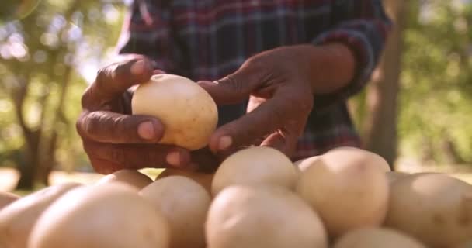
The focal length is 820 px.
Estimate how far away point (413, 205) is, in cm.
66.4
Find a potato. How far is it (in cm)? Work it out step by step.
Pixel: (345, 191)
Edges: (303, 171), (385, 211)
Size in the image = sqrt((385 - 303)^2 + (211 - 171)^2) = 91 px
Actual size ≈ 7.3 cm
Depth = focal length * actual size / size in the image = 820 * 7.3 / 91 = 65.8 cm
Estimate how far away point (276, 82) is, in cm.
94.0
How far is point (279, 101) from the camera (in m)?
0.896
